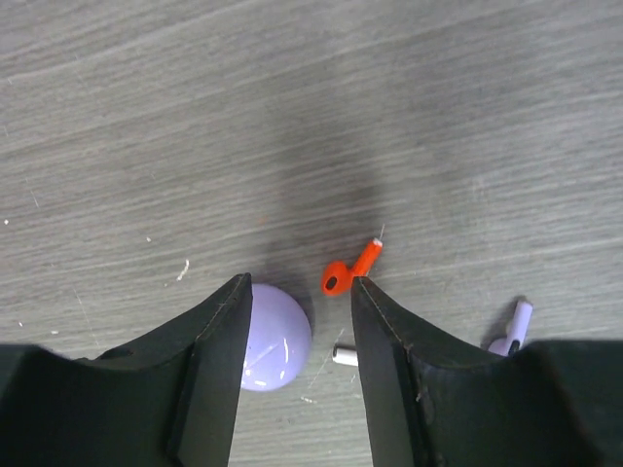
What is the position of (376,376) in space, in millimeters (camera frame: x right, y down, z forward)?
(18, 36, 100)

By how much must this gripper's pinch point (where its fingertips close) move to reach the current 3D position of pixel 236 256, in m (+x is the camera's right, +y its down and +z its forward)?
(-0.031, -0.009, 0.032)

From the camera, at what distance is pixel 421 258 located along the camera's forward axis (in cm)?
16.7

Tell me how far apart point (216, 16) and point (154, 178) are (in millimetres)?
77

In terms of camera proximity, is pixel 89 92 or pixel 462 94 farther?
pixel 89 92

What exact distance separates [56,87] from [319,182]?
13.4cm

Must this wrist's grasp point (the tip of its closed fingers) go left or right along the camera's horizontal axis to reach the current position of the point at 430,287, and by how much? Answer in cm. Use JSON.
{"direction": "right", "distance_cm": 5.7}

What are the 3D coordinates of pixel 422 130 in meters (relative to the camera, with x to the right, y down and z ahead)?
(0.048, -0.044, 0.157)

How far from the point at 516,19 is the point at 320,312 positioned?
0.144 meters

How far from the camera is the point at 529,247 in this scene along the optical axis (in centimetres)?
15.9

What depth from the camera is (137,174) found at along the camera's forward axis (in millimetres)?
182

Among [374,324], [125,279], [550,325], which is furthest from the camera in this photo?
[125,279]

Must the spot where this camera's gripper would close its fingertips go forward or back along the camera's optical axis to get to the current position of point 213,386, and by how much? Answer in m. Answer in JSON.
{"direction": "back", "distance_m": 0.057}

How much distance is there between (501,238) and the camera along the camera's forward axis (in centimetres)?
16.0

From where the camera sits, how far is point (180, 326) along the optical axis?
9.2 centimetres

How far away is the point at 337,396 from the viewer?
187 millimetres

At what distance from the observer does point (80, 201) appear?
190mm

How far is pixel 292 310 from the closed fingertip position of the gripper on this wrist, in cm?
2.2

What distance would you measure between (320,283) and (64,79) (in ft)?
0.505

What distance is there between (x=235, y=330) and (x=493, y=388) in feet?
0.283

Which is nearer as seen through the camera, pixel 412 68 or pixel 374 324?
pixel 374 324

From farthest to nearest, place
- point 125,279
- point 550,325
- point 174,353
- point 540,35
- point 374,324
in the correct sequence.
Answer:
point 125,279
point 550,325
point 540,35
point 374,324
point 174,353

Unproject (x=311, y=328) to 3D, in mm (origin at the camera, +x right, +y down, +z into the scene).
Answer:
(2, 43, 182)

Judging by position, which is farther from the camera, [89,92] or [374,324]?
[89,92]

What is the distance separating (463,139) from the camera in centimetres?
15.5

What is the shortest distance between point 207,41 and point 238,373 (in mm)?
137

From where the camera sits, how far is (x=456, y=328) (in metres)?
0.171
